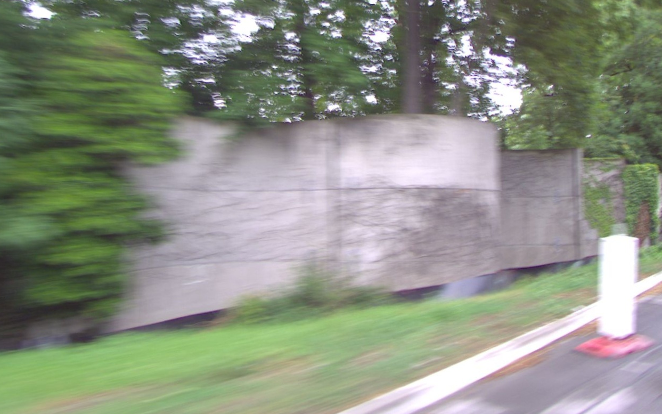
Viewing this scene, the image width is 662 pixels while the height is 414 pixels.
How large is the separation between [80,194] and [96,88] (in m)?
1.47

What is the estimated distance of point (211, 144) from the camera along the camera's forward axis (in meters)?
11.4

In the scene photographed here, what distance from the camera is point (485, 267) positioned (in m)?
11.9

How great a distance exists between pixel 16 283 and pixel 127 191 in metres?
1.99

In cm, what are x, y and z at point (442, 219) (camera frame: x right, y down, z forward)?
(236, 25, 1124)

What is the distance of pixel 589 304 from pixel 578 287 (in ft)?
5.72

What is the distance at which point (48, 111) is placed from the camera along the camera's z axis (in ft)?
27.6

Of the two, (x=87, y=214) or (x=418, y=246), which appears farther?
(x=418, y=246)

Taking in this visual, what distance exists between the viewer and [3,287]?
817 centimetres

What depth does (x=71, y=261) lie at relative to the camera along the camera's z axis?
7763mm

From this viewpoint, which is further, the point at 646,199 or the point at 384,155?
the point at 646,199

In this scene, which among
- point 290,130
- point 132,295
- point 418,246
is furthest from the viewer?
point 290,130

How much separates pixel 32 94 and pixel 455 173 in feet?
26.5

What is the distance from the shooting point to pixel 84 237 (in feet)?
24.2

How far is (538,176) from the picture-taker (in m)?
17.3

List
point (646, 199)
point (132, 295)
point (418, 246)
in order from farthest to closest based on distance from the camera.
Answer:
1. point (646, 199)
2. point (418, 246)
3. point (132, 295)

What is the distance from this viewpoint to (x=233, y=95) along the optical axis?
12.0 metres

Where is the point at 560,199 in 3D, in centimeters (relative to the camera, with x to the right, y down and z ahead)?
(737, -23, 1720)

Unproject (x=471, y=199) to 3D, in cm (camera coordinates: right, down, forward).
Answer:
(304, -16, 1158)

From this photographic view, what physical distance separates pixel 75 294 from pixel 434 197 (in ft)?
23.1

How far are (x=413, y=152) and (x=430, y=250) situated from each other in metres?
1.99

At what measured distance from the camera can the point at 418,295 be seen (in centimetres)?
1082

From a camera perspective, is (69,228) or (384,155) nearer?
(69,228)
